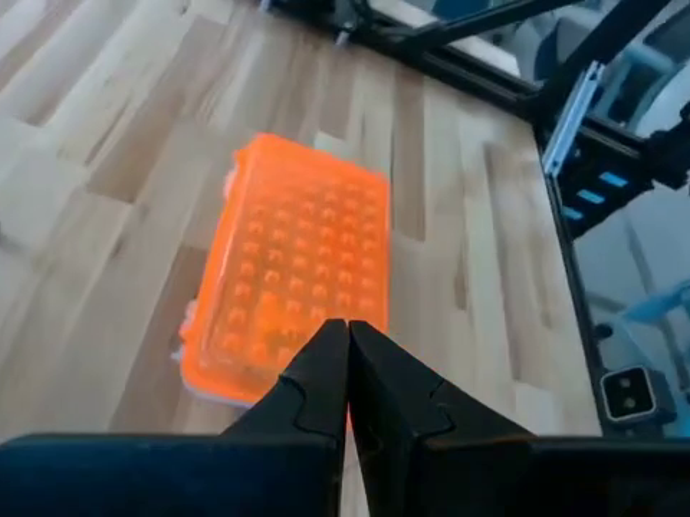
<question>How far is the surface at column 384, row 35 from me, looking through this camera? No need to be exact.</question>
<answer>About 63 cm.</answer>
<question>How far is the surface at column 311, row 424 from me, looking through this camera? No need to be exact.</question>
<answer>About 6 cm.</answer>
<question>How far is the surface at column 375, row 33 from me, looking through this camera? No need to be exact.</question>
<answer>About 63 cm.</answer>
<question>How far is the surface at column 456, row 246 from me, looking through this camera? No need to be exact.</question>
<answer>About 49 cm.</answer>
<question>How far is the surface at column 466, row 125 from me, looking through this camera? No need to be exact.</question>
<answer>About 64 cm.</answer>
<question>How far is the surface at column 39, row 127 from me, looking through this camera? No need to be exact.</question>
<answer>About 36 cm.</answer>
